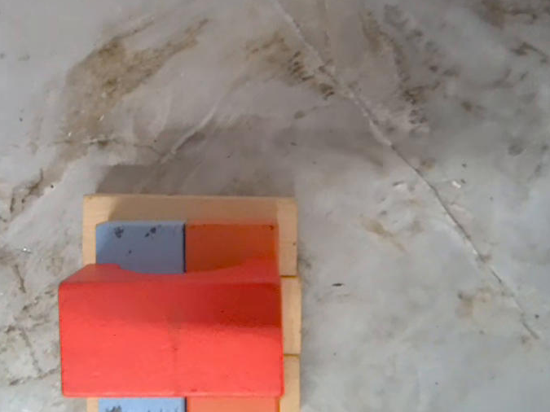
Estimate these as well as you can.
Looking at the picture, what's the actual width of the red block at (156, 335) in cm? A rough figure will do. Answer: 3
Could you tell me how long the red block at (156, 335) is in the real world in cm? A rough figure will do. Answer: 6
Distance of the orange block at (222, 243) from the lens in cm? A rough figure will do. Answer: 17
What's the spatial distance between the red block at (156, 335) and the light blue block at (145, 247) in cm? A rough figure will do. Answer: 4
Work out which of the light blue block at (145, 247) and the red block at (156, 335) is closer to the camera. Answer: red block
